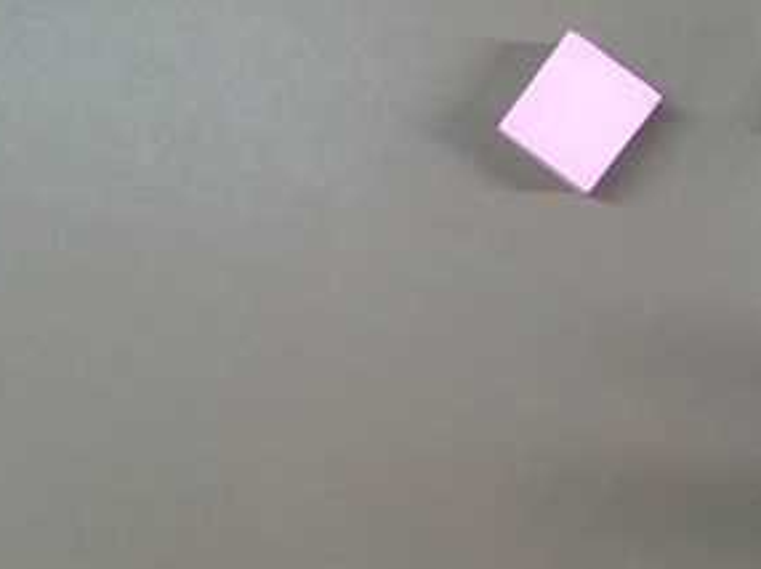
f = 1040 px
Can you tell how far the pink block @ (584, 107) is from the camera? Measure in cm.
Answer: Close to 54.0 centimeters.
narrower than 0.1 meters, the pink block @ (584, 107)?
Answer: yes
